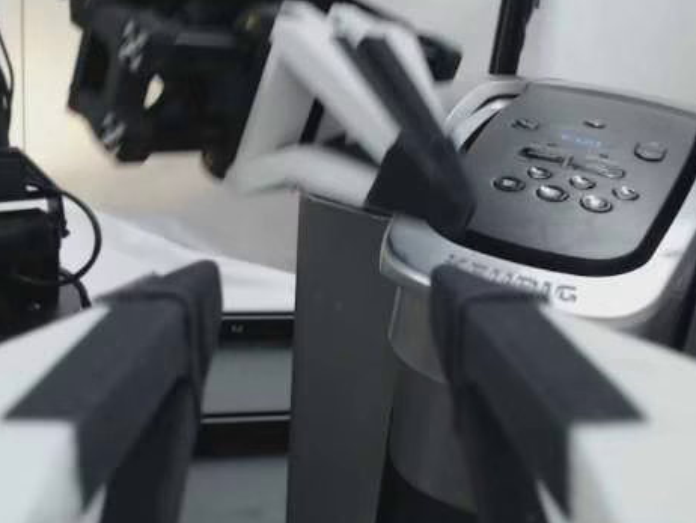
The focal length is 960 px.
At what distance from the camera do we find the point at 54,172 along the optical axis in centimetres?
107.3

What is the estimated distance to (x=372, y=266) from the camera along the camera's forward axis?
0.425 m

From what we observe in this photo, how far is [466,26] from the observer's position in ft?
3.189

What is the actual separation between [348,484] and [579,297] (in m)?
0.198

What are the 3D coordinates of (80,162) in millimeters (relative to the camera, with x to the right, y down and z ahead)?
(-297, -111, 1063)

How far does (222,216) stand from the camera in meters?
1.051

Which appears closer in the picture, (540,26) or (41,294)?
(41,294)

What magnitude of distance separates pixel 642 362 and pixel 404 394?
32.4 centimetres

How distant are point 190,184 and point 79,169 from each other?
0.131 metres

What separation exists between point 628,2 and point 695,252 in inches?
21.56

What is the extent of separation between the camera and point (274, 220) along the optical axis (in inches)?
41.19

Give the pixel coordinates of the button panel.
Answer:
[580,169]

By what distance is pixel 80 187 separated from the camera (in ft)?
3.520

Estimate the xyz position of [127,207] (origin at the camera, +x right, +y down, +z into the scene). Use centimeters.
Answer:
(-24.6, -6.0, 106.6)

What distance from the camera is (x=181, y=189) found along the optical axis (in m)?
1.050

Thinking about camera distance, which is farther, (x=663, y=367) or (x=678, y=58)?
(x=678, y=58)

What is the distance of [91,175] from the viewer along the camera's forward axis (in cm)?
106.5

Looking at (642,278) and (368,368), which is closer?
(642,278)
